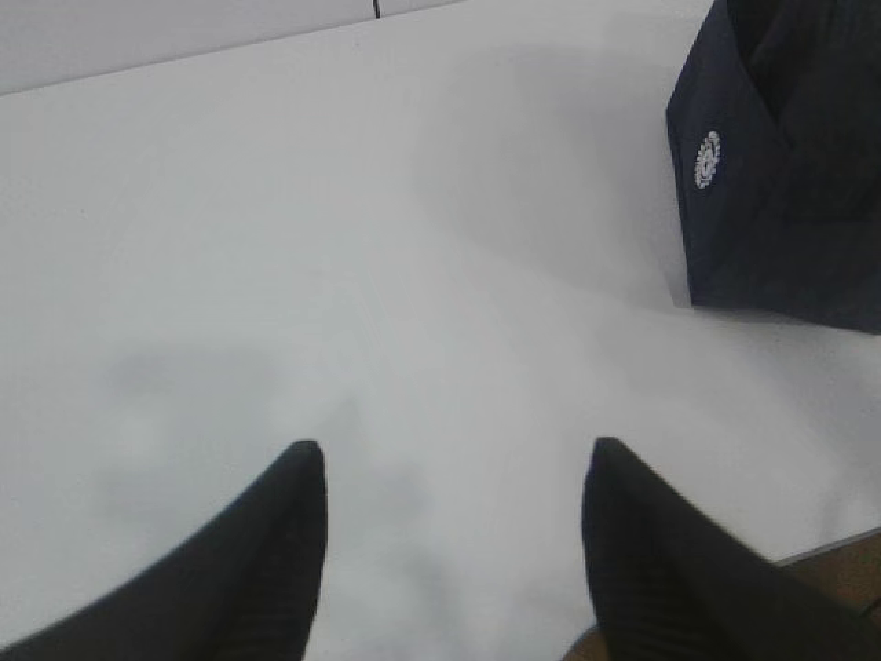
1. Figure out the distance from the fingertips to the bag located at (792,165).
Approximately 30.0 cm
